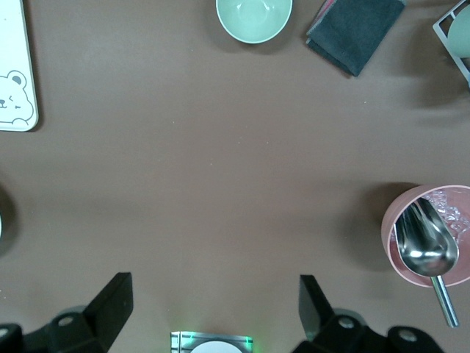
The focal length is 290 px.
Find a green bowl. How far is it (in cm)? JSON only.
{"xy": [252, 21], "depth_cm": 48.9}
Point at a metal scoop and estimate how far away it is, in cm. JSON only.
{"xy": [428, 249], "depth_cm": 50.1}
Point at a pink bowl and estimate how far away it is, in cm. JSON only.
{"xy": [457, 194], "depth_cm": 53.0}
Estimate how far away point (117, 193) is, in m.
0.588
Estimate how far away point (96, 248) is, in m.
0.622
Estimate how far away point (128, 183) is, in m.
0.582
